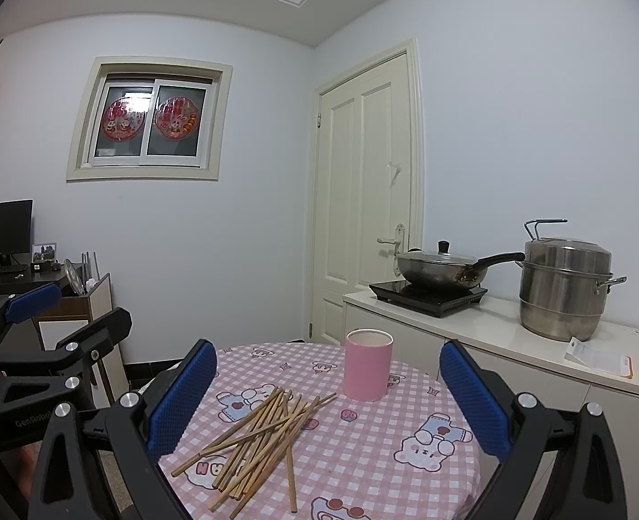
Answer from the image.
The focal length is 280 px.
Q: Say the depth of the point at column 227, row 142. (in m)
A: Roughly 1.65 m.
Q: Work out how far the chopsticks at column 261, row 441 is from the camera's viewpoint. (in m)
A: Roughly 0.31 m.
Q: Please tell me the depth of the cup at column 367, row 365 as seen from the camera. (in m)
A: Roughly 0.42 m.
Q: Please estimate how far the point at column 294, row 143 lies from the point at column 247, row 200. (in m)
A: Roughly 0.56 m.
